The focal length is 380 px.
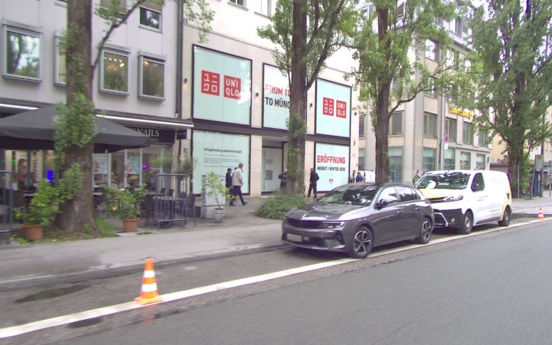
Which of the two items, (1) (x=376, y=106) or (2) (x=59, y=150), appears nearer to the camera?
(2) (x=59, y=150)

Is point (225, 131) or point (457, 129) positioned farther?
point (457, 129)

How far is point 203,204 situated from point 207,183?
1479 mm

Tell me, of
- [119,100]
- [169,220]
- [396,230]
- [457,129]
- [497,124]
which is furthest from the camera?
[457,129]

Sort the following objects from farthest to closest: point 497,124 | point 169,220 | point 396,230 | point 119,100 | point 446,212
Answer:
point 497,124, point 119,100, point 446,212, point 169,220, point 396,230

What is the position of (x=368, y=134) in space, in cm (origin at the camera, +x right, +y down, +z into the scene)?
(902, -351, 3754)

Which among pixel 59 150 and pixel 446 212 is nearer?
pixel 59 150

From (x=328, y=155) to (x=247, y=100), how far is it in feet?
24.8

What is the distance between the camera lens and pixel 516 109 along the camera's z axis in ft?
99.9

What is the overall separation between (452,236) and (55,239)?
9.78m

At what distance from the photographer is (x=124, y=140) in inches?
406

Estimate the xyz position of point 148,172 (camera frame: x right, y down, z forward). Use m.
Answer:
(-6.98, 0.02, 20.37)

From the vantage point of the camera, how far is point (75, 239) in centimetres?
842

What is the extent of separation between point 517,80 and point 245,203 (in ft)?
78.8

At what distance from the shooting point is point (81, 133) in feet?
28.3

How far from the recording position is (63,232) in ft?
27.9

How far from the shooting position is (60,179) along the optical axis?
8.50m

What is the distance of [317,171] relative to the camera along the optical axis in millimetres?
25214

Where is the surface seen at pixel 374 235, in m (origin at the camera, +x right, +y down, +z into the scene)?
(1.91, 1.18, 7.50)

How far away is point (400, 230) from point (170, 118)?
11.6 m

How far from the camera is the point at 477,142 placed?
42850mm

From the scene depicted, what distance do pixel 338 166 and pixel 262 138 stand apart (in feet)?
23.0

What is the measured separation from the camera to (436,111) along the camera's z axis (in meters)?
36.6
